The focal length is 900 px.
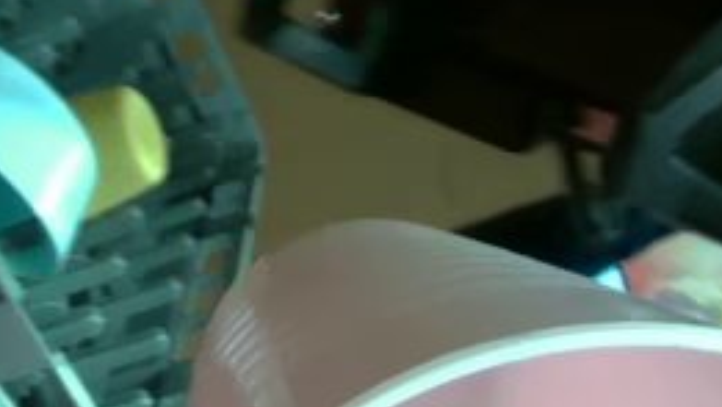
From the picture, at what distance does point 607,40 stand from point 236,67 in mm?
631

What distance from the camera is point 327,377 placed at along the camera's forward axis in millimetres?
82

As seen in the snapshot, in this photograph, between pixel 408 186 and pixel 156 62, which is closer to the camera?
pixel 156 62

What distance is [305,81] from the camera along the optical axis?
34.00 inches

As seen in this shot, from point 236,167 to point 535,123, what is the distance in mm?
530

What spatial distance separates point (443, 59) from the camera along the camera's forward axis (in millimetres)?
265

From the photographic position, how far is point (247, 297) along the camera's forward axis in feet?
0.45

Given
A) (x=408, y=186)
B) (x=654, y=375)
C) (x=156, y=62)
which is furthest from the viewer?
(x=408, y=186)

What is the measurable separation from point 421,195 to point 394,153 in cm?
5.3

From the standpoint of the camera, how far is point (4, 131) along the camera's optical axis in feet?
1.01

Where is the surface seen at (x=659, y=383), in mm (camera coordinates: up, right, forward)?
(-24, 39, 130)

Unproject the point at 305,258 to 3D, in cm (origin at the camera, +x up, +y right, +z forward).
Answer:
(-0.8, -0.8, 13.3)

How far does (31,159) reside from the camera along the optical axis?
12.44 inches

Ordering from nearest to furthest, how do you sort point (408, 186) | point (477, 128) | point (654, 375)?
1. point (654, 375)
2. point (477, 128)
3. point (408, 186)

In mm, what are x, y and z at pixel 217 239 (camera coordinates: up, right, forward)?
(-26, -105, 650)

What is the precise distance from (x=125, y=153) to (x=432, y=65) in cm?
23.4

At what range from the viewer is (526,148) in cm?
25.5

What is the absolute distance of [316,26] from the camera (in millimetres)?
231

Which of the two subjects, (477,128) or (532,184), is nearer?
(477,128)

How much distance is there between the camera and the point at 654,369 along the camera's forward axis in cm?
13.0

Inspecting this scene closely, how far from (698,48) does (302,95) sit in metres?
0.70

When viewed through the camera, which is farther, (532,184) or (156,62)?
(532,184)

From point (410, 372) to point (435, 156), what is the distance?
2.764 ft
